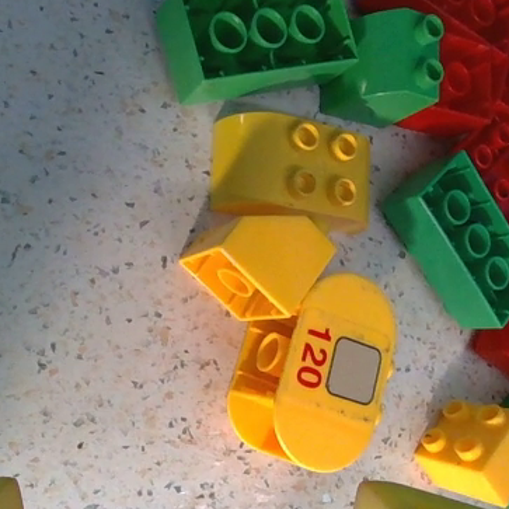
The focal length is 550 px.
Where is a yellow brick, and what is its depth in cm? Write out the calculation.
Location: (480, 450)
Edges: (452, 491), (506, 409)
Size in pixels = √((506 − 452)² + (491 − 409)²) = 98 px
Real size ≈ 3.8 cm
Distance = focal length × real size / size in pixels = 550 × 3.8 / 98 = 21.3 cm
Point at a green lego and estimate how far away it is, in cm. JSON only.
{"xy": [243, 35], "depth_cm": 17.4}
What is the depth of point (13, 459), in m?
0.163
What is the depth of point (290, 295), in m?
0.165
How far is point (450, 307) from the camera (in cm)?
22.2
